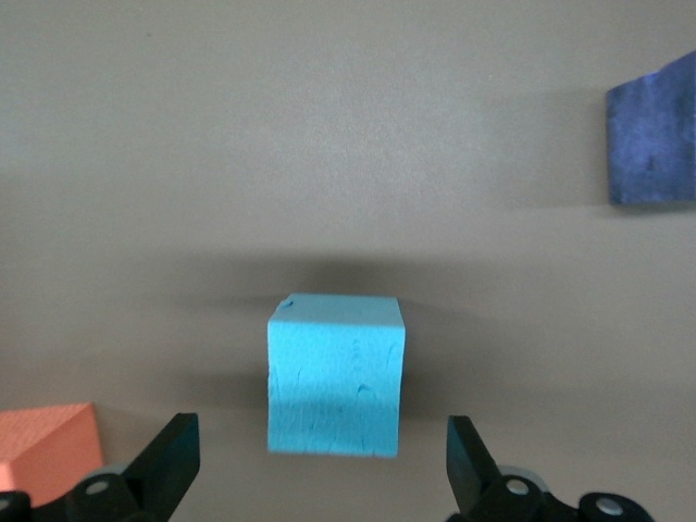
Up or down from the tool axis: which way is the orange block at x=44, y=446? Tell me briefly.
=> Move down.
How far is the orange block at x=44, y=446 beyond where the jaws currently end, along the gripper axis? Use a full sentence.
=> The fingertips would come level with the orange block at x=44, y=446 after a forward move of 0.042 m.
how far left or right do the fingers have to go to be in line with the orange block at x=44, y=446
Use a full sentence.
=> With respect to the gripper tips, the lateral displacement of the orange block at x=44, y=446 is 0.144 m left.
